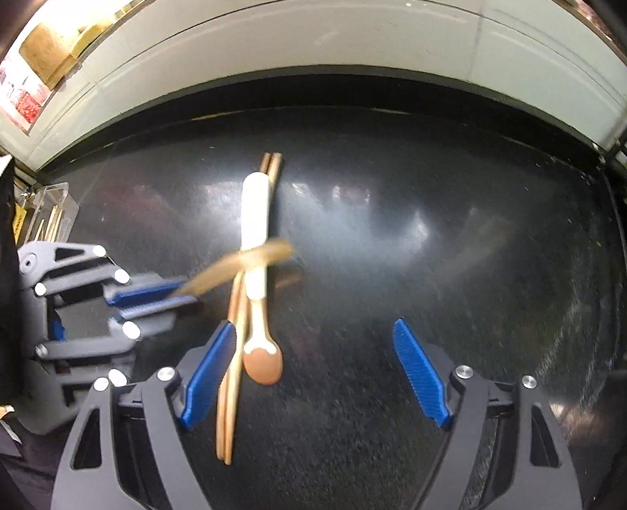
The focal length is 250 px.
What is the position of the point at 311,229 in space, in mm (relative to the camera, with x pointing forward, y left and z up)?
(169, 1, 17)

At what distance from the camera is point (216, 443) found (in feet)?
0.423

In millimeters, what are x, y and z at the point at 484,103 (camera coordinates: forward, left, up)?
(151, -153, 137)

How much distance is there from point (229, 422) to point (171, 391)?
0.097 meters

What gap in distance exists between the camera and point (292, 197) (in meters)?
0.180

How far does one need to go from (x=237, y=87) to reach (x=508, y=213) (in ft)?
0.897

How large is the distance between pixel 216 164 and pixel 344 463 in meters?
0.259

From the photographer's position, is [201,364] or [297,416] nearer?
[201,364]

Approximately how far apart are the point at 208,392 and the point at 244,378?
0.075m

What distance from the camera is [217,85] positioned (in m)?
0.201

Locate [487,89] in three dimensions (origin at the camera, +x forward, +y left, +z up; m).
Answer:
(0.144, -0.157, 0.151)

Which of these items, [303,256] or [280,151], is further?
[280,151]

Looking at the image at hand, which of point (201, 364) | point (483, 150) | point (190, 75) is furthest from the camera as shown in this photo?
point (190, 75)

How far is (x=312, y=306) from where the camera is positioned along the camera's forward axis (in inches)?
6.00

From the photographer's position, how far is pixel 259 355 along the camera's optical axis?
0.141 m

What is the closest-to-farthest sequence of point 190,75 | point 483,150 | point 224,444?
point 224,444, point 483,150, point 190,75

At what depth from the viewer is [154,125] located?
0.255 metres

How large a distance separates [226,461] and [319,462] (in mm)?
68

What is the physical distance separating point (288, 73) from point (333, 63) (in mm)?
42

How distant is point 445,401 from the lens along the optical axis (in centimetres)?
6.0

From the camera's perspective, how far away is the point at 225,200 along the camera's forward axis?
190 millimetres

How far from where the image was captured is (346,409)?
0.420 ft

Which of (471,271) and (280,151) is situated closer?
(471,271)
